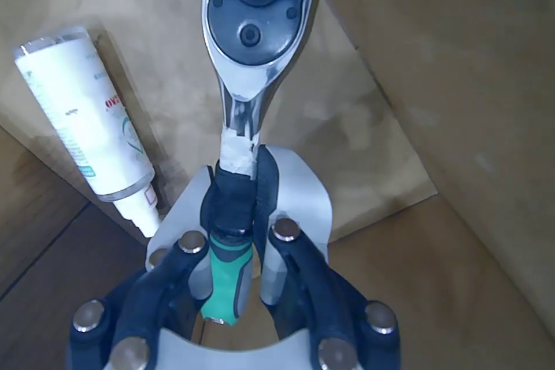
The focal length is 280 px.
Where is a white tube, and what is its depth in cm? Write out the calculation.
Location: (80, 115)
Endpoints: (66, 150), (130, 119)
Size in pixels = √((130 - 66)² + (150 - 119)²) = 71 px
Actual size ≈ 3.9 cm
Depth = focal length · actual size / size in pixels = 280 · 3.9 / 71 = 15.4 cm
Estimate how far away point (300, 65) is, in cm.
15.5
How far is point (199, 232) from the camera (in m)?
0.09
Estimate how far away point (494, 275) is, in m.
0.14
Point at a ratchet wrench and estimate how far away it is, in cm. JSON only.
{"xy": [258, 5], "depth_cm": 7.7}
